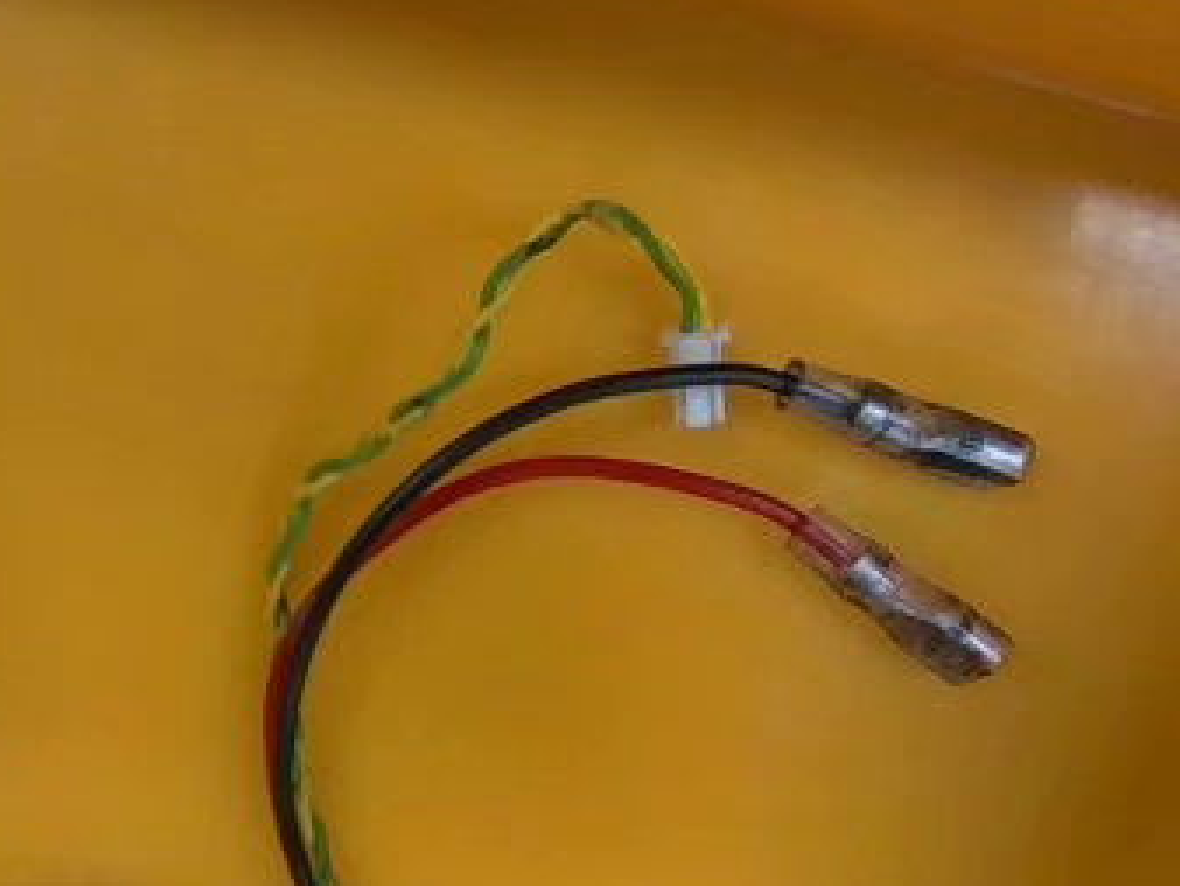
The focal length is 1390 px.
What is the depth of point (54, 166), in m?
0.12
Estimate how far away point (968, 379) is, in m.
0.12
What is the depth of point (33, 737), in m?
0.13
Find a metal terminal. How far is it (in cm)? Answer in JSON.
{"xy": [929, 435], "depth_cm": 12.0}
